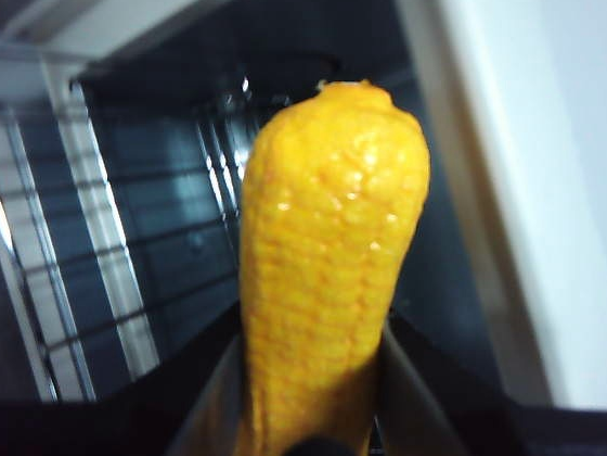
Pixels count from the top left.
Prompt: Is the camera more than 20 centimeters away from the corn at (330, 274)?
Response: No

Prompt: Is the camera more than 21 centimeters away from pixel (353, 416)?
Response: No

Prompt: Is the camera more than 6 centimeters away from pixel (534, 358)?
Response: Yes

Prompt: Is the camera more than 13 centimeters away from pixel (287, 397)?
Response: No

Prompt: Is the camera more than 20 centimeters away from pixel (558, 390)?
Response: No

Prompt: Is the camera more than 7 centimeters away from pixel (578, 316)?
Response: Yes

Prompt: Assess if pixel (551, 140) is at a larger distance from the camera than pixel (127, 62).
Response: No

